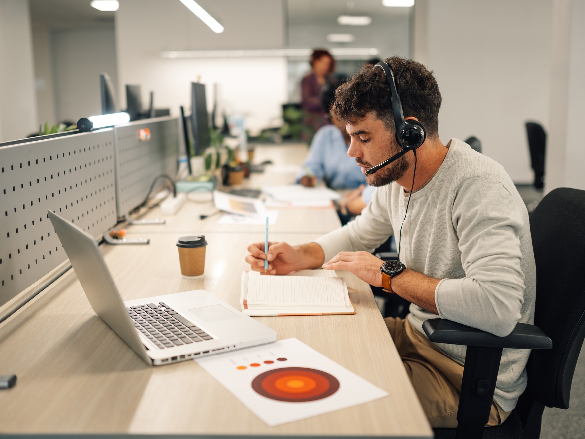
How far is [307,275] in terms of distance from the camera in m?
1.36

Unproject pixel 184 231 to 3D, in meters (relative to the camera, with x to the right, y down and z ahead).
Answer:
(-0.40, 0.05, 1.84)

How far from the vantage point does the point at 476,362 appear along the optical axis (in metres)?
0.97

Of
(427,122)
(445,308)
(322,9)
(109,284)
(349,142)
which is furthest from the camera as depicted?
(322,9)

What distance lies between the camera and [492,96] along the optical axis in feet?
19.6

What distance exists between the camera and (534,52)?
592 cm

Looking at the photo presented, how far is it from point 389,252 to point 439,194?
0.67 m

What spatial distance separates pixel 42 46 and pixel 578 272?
1010 centimetres

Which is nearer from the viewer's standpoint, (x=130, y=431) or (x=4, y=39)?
(x=130, y=431)

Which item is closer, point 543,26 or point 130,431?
point 130,431

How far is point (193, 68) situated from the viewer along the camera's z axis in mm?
7121

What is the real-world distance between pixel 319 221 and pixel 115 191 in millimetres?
793

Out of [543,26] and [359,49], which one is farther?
[359,49]

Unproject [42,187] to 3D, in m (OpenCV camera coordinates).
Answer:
(-0.59, -0.08, 1.17)

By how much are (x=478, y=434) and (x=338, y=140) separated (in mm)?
2252

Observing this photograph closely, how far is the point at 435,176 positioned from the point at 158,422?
0.80 meters

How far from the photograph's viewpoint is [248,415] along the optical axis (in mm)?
707

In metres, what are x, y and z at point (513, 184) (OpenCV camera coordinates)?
(0.50, -0.08, 1.12)

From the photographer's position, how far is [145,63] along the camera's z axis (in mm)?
6931

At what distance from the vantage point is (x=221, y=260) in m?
1.49

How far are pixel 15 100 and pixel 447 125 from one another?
5.20 m

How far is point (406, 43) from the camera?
928 cm

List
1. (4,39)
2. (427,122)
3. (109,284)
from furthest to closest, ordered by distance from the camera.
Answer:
1. (4,39)
2. (427,122)
3. (109,284)
